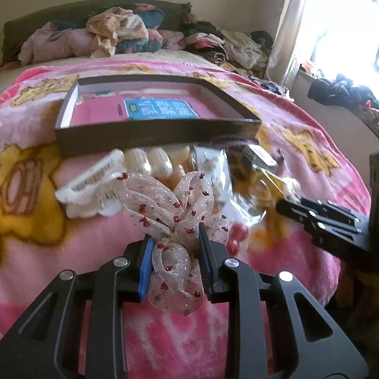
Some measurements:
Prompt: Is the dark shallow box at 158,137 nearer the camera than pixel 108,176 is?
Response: No.

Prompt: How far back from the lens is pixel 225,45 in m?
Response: Roughly 1.316 m.

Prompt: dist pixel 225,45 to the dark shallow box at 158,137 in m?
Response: My estimate is 1.778 m.

